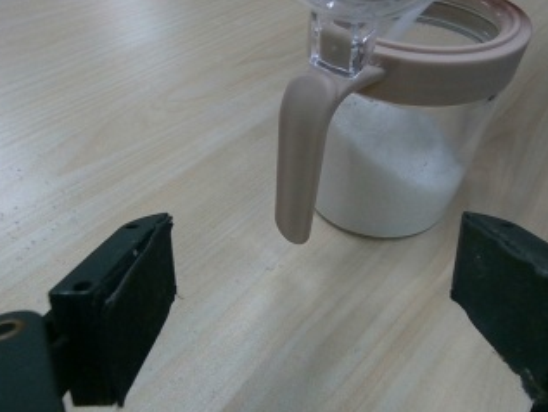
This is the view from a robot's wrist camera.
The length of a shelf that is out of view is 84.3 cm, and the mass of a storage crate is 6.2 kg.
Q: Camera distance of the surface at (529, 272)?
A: About 70 millimeters.
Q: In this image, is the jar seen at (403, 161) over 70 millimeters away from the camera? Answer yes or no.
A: Yes.
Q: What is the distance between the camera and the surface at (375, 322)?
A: About 157 millimeters.
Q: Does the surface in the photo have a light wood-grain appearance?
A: Yes, the surface has a light wood-grain appearance.
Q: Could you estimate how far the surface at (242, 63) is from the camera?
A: About 311 millimeters.
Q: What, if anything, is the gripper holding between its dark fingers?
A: The gripper is not holding anything between its fingers.
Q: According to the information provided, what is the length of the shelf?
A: The length of the shelf is 84.3 cm.
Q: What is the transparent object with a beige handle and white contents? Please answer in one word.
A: Jar
